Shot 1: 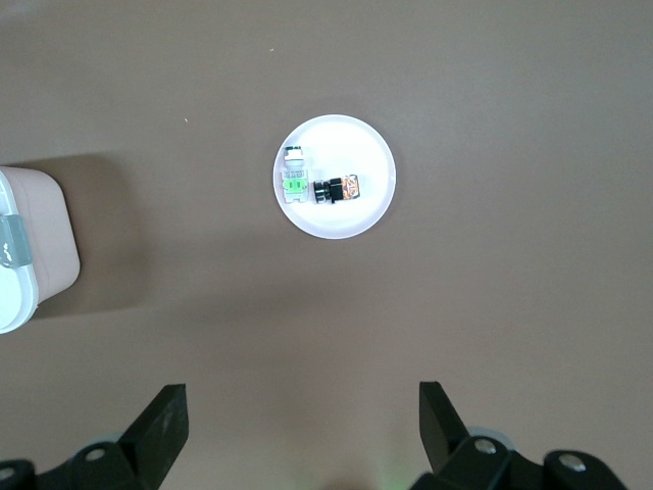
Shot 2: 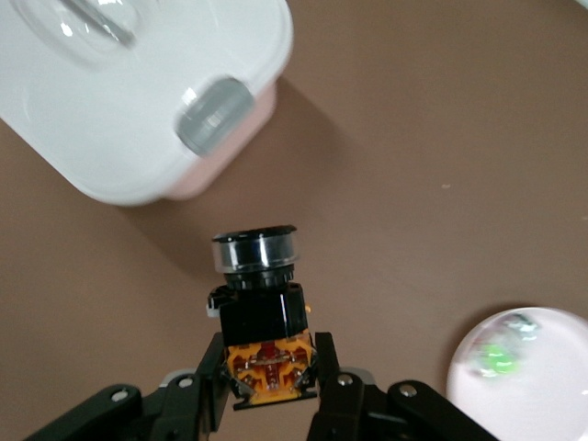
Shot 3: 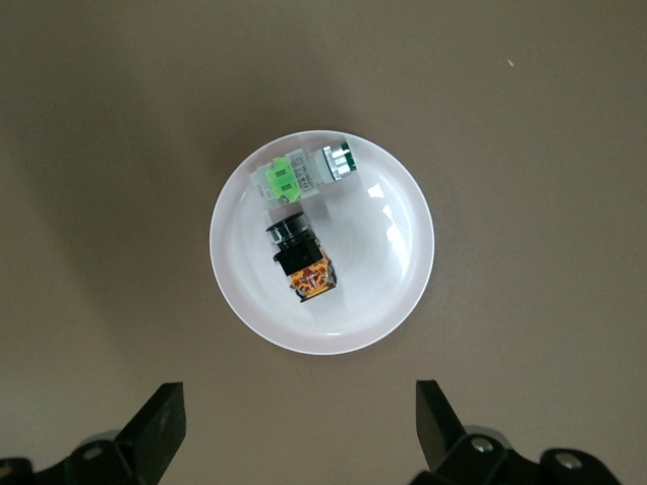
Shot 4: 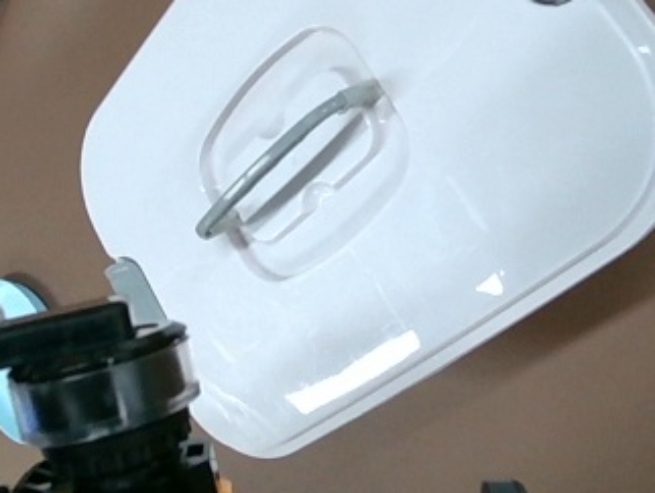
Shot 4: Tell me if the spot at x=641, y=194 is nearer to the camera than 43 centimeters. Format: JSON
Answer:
{"answer": true}
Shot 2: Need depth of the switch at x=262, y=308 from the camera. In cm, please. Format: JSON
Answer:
{"answer_cm": 13.5}
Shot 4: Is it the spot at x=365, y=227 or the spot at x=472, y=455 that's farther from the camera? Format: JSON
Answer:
{"answer": "spot at x=472, y=455"}
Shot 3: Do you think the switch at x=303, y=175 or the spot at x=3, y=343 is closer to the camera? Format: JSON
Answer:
{"answer": "switch at x=303, y=175"}
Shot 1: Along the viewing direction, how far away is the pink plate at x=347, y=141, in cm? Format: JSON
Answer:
{"answer_cm": 59.5}
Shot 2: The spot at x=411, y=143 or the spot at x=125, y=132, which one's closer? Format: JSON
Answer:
{"answer": "spot at x=125, y=132"}
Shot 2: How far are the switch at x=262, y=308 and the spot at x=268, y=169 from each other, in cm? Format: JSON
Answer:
{"answer_cm": 31.2}
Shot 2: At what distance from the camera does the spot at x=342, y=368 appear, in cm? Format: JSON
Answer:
{"answer_cm": 13.1}
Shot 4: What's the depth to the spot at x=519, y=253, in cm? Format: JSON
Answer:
{"answer_cm": 32.3}
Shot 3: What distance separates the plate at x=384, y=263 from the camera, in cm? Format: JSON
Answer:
{"answer_cm": 33.2}
